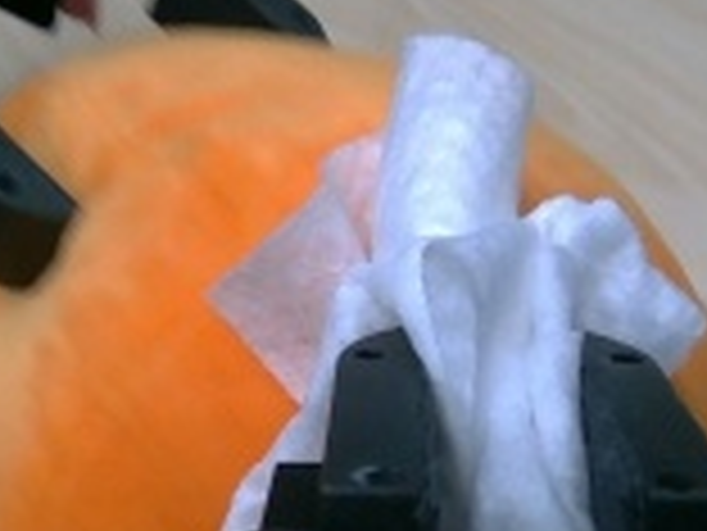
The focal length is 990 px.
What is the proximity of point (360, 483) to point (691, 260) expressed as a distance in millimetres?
186

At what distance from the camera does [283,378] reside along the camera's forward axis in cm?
10.7

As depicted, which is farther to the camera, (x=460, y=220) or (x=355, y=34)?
(x=355, y=34)

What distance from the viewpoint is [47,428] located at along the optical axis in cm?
12.7

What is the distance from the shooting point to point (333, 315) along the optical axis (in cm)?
10.2

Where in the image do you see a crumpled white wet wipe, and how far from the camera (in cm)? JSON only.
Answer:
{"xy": [482, 356], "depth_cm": 9.1}

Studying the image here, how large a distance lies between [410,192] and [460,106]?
0.80 inches

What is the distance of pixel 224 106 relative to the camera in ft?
0.467

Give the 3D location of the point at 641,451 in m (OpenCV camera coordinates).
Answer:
(0.022, 0.014, 0.075)

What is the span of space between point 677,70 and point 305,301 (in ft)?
0.715

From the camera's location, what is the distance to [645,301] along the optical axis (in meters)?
0.114

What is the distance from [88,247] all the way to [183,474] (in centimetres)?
3.9

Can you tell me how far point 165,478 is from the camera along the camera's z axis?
10.1 centimetres

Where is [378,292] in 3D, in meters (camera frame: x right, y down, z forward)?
(0.003, 0.003, 0.097)

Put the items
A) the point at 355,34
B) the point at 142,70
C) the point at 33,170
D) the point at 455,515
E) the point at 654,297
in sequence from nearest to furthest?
the point at 455,515 → the point at 654,297 → the point at 33,170 → the point at 142,70 → the point at 355,34

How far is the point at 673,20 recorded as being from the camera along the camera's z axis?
31.2cm

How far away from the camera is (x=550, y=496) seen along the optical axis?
81mm

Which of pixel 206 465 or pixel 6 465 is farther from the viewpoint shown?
pixel 6 465
